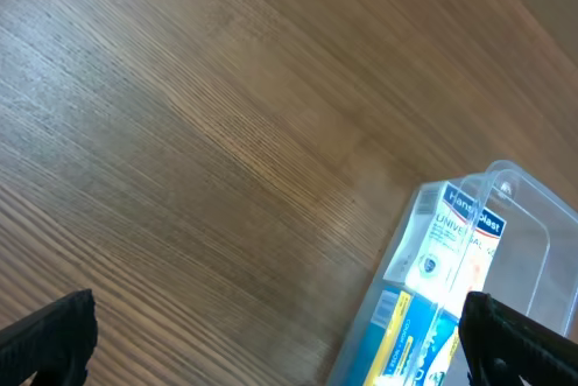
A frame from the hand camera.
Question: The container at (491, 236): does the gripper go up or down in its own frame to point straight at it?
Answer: It's down in the gripper's frame.

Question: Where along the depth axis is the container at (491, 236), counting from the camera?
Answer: Estimated at 35 centimeters.

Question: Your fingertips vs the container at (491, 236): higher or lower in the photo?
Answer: In the photo, the fingertips appear lower than the container at (491, 236).

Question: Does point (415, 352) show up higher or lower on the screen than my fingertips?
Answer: In the 2D image, point (415, 352) appears lower than the fingertips.

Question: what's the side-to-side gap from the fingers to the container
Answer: Approximately 20 centimeters right.

